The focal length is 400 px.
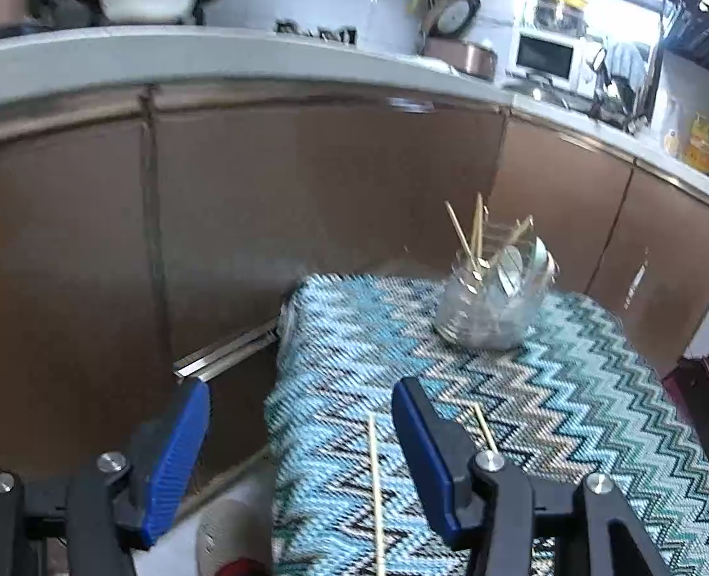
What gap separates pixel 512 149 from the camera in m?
1.17

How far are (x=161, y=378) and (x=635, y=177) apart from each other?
1.30 m

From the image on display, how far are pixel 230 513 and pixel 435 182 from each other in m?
0.80

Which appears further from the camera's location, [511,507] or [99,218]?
[99,218]

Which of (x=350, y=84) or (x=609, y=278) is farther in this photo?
(x=609, y=278)

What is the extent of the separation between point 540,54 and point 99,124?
5.814 feet

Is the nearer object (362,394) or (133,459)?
(133,459)

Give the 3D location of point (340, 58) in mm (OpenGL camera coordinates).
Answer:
(-10, 279, -426)

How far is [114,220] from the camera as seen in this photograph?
299 mm

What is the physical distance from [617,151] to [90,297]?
1.31 meters

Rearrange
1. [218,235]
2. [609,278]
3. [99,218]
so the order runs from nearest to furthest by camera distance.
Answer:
[99,218] < [218,235] < [609,278]

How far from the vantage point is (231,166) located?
0.38 m

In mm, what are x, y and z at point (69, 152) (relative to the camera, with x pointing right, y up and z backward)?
(-216, 106, -235)

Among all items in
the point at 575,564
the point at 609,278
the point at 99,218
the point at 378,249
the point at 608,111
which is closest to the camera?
the point at 575,564

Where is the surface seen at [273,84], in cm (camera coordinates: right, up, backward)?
(-8.0, 21.5, -37.1)

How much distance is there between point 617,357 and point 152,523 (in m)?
0.70

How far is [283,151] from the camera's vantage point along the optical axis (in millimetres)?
436

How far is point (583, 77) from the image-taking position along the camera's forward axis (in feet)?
4.23

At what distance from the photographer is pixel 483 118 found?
951 millimetres

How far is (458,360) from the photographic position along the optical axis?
0.50m

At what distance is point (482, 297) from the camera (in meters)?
0.48

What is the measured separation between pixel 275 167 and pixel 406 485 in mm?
368

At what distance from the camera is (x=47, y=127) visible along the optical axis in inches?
8.24
